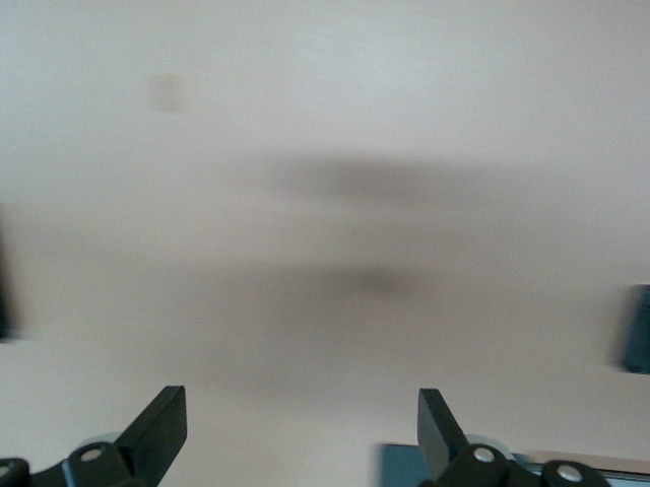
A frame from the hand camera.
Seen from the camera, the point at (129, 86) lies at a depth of thirty-four centimetres.
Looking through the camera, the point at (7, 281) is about forty-two centimetres away.
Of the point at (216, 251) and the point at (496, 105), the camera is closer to the point at (496, 105).
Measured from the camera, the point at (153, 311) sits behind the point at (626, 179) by nine centimetres.
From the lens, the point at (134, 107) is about thirty-four centimetres away.
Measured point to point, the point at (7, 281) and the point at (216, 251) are twenty-four centimetres apart.
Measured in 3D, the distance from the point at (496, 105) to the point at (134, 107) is thirty-one centimetres.
